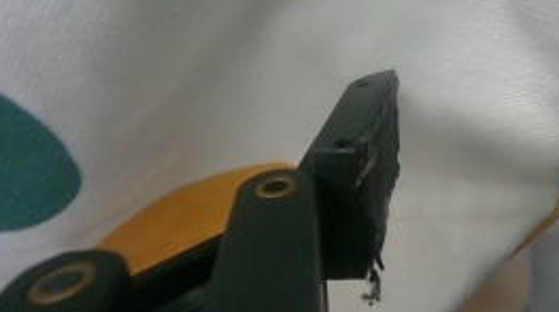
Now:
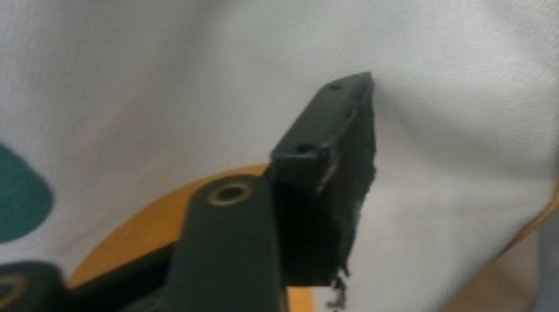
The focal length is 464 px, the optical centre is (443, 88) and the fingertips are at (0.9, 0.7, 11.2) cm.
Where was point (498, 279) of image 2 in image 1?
[497, 289]
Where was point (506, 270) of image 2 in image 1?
[503, 283]
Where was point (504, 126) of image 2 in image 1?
[519, 133]
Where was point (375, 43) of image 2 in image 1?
[405, 46]
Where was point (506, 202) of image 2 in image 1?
[517, 207]
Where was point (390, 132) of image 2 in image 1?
[410, 132]
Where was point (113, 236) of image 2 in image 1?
[120, 229]
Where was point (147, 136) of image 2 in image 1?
[175, 131]
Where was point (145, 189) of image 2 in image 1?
[164, 183]
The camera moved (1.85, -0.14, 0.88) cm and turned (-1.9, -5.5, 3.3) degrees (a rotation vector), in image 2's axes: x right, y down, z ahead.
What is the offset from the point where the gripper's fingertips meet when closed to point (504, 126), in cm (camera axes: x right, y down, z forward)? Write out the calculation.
In image 1: (519, 133)
Lens distortion: small
Without the rotation = (519, 133) rotated by (1.9, 5.5, -3.3) degrees = (567, 112)
Parallax in x = 567 - 504 = 63 px
Pixels from centre = 567 - 443 = 124 px
Depth = (focal length · move right - pixels from centre · move ahead) / parallax = (464 · 1.85 - 124 · 0.88) / 63 = (858.4 - 109.12) / 63 = 749.28 / 63 = 11.9 cm
Right of the camera = (x - centre x) · depth / focal length = (504 - 443) · 11.9 / 464 = 1.6 cm
Down from the camera = (y - centre y) · depth / focal length = (126 - 88) · 11.9 / 464 = 1.0 cm
Offset = (right, down, depth) - fingertips = (1.6, 1.0, 11.9) - (0.9, 0.7, 11.2) = (0.7, 0.3, 0.7) cm
Between the fingers? maybe
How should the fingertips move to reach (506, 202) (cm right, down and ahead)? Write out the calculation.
In image 1: (517, 207)
Lens distortion: small
Without the rotation = (517, 207) rotated by (1.9, 5.5, -3.3) degrees = (569, 187)
Parallax in x = 569 - 506 = 63 px
Pixels from centre = 569 - 443 = 126 px
Depth = (focal length · move right - pixels from centre · move ahead) / parallax = (464 · 1.85 - 126 · 0.88) / 63 = (858.4 - 110.88) / 63 = 747.52 / 63 = 11.9 cm
Right of the camera = (x - centre x) · depth / focal length = (506 - 443) · 11.9 / 464 = 1.6 cm
Down from the camera = (y - centre y) · depth / focal length = (202 - 88) · 11.9 / 464 = 2.9 cm
Offset = (right, down, depth) - fingertips = (1.6, 2.9, 11.9) - (0.9, 0.7, 11.2) = (0.7, 2.2, 0.7) cm
Between the fingers? no
